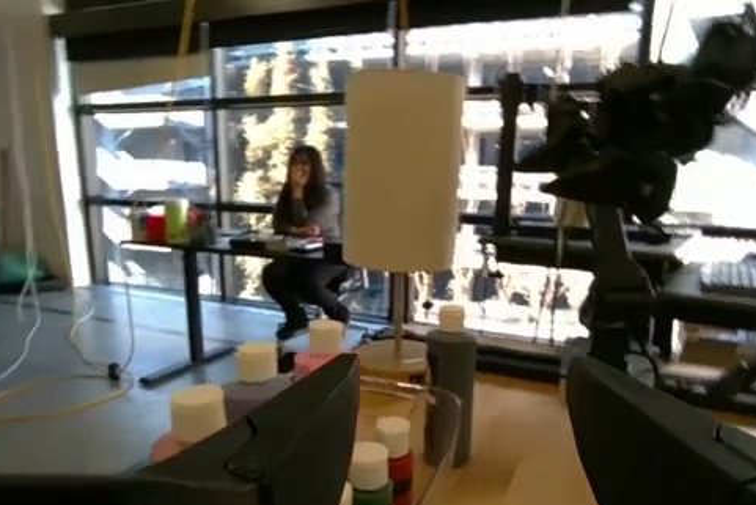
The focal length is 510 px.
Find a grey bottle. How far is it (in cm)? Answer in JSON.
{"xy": [450, 340], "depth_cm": 48.6}
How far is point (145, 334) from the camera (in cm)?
345.7
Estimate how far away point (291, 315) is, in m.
3.000
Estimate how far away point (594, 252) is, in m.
0.715
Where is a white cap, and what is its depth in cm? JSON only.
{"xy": [198, 401], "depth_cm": 27.2}
